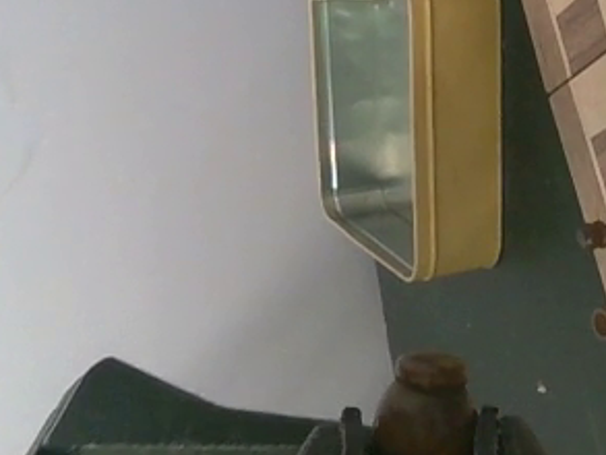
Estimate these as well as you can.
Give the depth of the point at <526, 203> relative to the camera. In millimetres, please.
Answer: The point at <526, 203> sits about 448 millimetres away.
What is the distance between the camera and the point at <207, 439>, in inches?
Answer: Roughly 5.0 inches.
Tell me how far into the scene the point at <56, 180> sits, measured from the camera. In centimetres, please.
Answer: The camera is 72.0 centimetres from the point at <56, 180>.
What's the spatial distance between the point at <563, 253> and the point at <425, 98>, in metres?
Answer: Somewhere around 0.113 metres.
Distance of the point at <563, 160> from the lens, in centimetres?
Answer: Roughly 40.7 centimetres from the viewpoint.
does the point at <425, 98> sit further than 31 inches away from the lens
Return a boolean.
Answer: False
